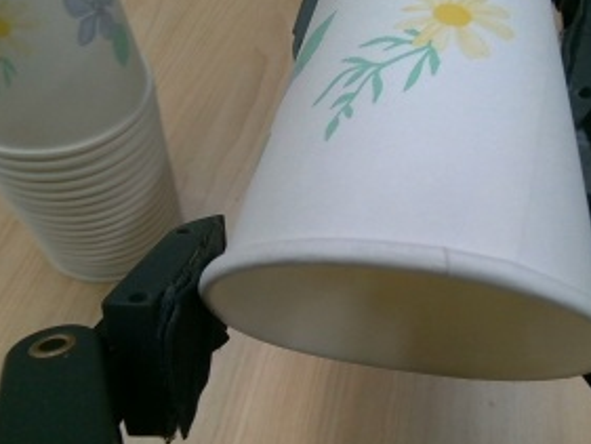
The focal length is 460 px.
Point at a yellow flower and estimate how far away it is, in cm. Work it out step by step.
Pixel: (461, 13)
Opposite edges: (402, 23), (501, 23)
Size in the image = 501 - 402 = 99 px
Real size ≈ 1.6 cm
Distance = focal length · real size / size in the image = 460 · 1.6 / 99 = 7.4 cm
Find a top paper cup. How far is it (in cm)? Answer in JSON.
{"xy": [28, 55], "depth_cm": 13.2}
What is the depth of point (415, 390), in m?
0.23
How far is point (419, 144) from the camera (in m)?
0.06
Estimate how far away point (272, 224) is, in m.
0.06
